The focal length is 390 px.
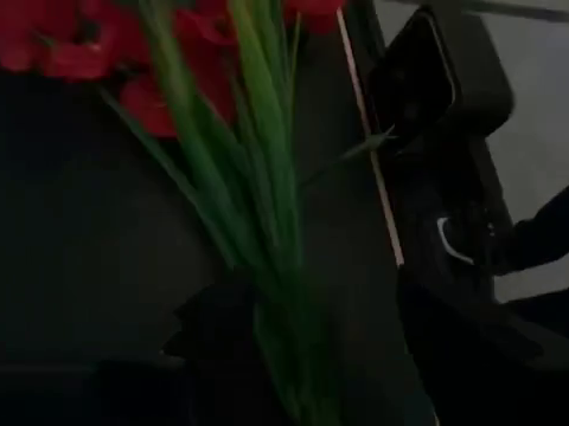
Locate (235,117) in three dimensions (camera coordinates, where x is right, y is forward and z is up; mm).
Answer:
(-16, 130, 32)

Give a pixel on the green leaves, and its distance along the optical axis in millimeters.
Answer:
(255, 213), 127 millimeters

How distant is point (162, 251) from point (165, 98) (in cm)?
5.0

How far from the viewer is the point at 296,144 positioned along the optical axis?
0.156 m

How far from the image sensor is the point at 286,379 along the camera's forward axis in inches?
4.62

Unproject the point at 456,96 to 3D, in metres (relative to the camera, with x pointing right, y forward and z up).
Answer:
(0.059, 0.129, 0.040)

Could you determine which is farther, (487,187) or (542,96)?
(542,96)

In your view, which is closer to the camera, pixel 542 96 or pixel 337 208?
pixel 337 208

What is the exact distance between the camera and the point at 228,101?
0.426 feet

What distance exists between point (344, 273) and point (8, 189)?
11.9 cm

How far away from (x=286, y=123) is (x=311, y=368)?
3.13 inches

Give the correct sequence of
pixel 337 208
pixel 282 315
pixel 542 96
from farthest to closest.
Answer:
pixel 542 96
pixel 337 208
pixel 282 315

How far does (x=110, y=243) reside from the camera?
0.426ft

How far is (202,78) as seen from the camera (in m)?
0.128

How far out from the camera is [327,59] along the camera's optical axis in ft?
0.573

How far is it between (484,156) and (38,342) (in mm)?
162

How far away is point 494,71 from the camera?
0.136 meters

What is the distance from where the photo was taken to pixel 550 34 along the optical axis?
47.07 inches
